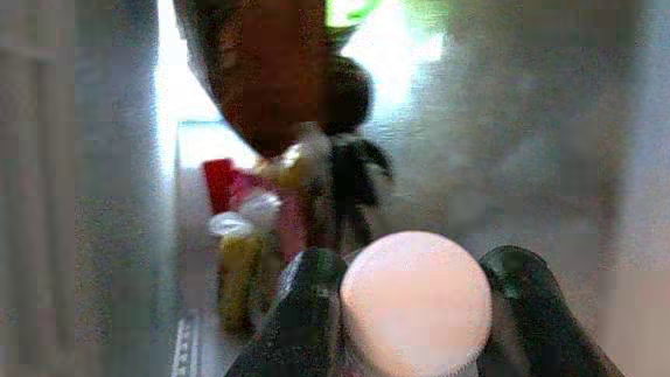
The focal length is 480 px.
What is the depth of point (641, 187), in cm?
14.1
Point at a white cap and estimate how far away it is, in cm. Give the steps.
Pixel: (416, 292)
Edges: (343, 313), (490, 313)
Apparent size = 490 - 343 = 147 px
Physical size ≈ 2.5 cm
Depth = focal length * physical size / apparent size = 480 * 2.5 / 147 = 8.2 cm
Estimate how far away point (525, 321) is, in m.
0.072
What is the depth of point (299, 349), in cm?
6.6
